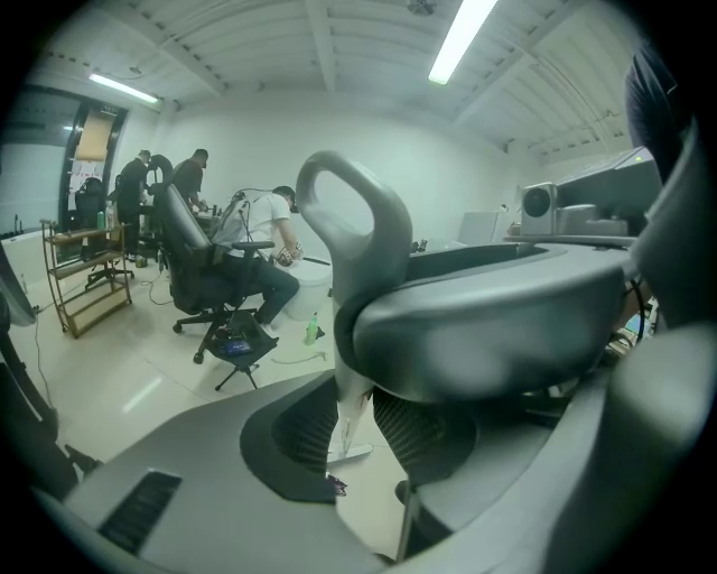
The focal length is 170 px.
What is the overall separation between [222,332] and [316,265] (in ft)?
3.70

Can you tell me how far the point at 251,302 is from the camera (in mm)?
1586

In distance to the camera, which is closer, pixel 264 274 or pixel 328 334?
pixel 264 274

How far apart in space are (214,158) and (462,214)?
11.735 feet

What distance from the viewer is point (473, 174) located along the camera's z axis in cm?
174.8

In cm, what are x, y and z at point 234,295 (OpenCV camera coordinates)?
(-67.8, 8.3, 84.7)

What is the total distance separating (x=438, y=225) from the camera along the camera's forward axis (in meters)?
1.95

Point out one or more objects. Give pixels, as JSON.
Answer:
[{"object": "pale floor", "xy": [168, 369]}, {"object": "small dark scrap", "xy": [335, 484]}, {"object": "grey looped handle", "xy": [351, 220]}]

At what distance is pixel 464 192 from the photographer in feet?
5.96

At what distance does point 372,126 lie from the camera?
1650 millimetres

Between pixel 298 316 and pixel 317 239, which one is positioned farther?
pixel 317 239

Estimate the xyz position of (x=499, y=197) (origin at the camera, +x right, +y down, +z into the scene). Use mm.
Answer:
(2051, -1173, 1801)

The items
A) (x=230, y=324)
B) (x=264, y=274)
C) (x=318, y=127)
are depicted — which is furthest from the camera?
(x=318, y=127)

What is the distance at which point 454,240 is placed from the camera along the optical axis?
1980 millimetres

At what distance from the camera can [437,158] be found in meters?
1.73

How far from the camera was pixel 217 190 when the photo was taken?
184.9 centimetres

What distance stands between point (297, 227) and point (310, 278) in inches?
39.04

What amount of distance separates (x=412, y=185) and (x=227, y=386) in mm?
2503
